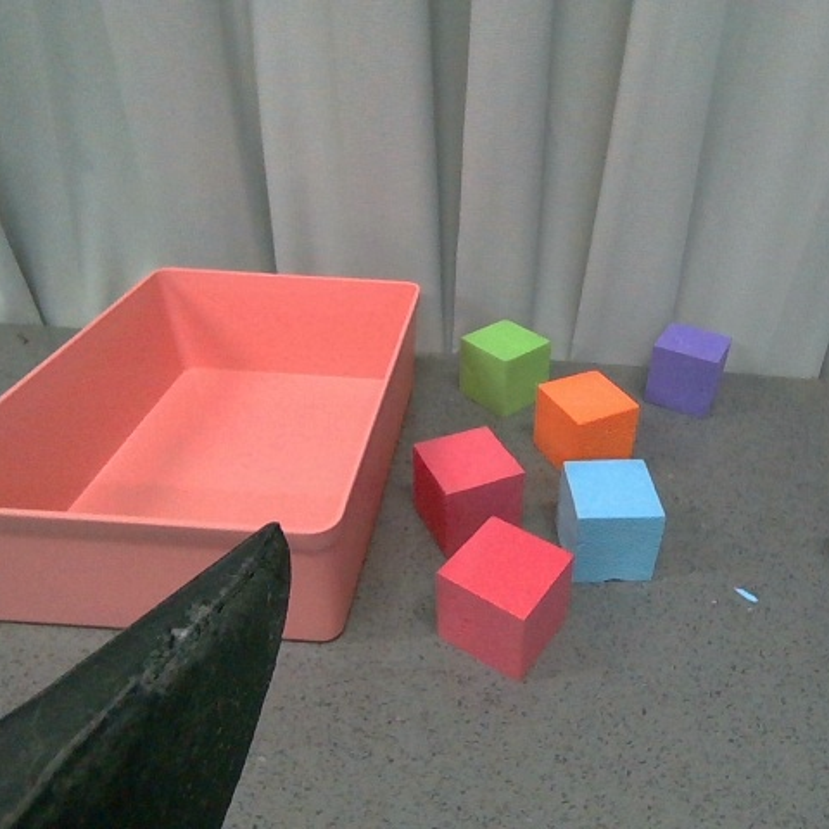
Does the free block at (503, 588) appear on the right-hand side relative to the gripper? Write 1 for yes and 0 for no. 0
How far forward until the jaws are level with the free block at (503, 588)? Roughly 21.4 centimeters.
